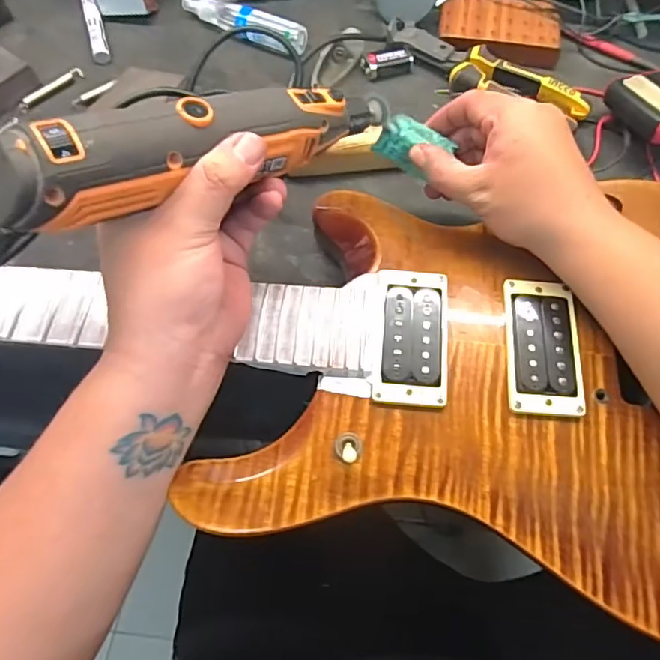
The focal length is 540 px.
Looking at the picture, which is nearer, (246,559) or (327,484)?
(327,484)

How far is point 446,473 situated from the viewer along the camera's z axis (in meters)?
0.329

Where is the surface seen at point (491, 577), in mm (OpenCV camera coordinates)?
(154, 234, 522)

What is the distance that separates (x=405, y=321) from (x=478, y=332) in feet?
0.161

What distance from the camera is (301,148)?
32.3 centimetres

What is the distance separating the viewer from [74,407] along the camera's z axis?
0.301 metres

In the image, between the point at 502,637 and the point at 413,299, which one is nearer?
the point at 413,299

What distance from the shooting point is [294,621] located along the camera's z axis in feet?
1.719

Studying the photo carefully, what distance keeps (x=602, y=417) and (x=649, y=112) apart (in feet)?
0.935

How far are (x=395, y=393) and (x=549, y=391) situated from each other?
0.314 feet

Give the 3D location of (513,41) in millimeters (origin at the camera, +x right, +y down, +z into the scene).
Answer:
(184, -289, 511)

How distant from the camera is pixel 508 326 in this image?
35.2 centimetres

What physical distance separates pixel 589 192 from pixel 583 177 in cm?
1.2

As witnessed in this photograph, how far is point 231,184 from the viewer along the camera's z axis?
28.1cm

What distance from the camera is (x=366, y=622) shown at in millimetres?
526

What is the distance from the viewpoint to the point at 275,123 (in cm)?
30.5

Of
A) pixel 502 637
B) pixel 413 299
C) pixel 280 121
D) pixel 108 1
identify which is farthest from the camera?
pixel 108 1

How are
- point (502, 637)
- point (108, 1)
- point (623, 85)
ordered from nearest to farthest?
point (623, 85), point (502, 637), point (108, 1)

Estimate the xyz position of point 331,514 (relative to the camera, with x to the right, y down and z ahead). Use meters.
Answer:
(0.002, 0.106, 0.326)

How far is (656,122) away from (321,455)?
1.289ft

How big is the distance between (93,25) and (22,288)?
1.118ft

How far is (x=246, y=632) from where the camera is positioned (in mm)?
514

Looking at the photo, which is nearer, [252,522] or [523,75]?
[252,522]
